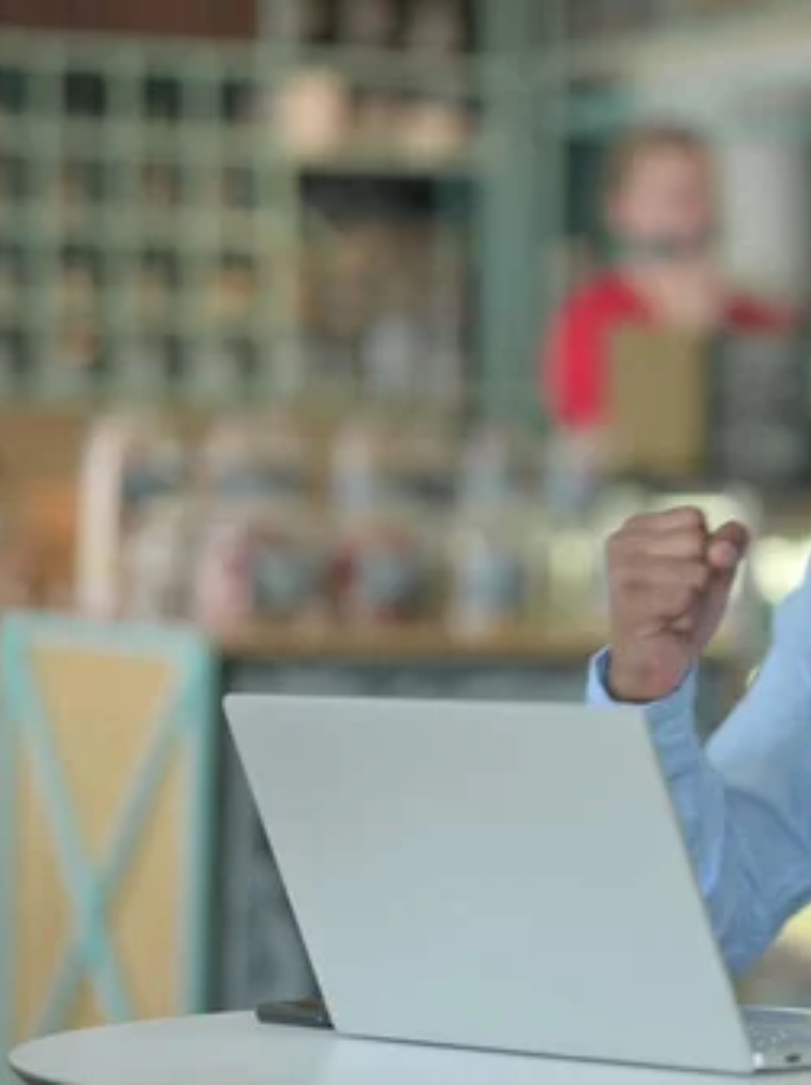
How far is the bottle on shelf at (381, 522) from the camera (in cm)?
481.6
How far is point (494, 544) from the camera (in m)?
4.863
